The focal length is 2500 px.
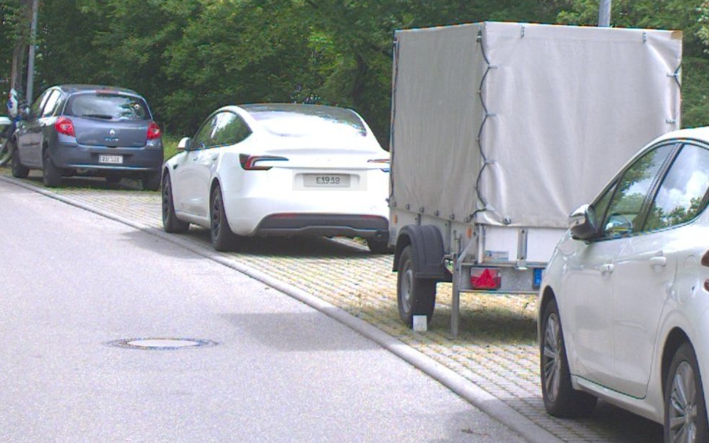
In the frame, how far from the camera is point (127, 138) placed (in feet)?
117

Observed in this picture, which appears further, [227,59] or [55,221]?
[227,59]

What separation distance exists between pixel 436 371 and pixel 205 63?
35844 millimetres

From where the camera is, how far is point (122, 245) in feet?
84.2

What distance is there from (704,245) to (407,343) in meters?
6.16

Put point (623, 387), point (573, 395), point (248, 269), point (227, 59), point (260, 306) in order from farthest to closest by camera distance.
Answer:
point (227, 59), point (248, 269), point (260, 306), point (573, 395), point (623, 387)

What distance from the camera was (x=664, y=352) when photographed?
34.2 feet

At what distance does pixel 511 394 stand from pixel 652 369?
287cm

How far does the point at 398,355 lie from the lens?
15.6 metres

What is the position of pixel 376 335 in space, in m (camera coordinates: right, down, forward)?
(0.15, 0.76, 16.73)

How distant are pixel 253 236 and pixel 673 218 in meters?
14.8

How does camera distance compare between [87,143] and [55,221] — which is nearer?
[55,221]

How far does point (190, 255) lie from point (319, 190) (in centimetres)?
164

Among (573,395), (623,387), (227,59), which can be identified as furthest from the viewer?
(227,59)

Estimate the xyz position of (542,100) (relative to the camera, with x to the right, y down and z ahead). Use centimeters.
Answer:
(119, -76, 1578)

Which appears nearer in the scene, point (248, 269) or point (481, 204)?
point (481, 204)

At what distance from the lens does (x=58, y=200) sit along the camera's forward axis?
33446mm

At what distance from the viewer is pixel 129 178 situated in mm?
36211

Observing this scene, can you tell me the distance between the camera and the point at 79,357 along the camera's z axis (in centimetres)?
1540

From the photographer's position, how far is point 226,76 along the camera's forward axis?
1931 inches

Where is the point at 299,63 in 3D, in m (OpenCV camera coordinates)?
(-1.07, -3.06, 48.62)

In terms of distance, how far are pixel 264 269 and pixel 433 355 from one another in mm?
6800

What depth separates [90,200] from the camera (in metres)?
33.1
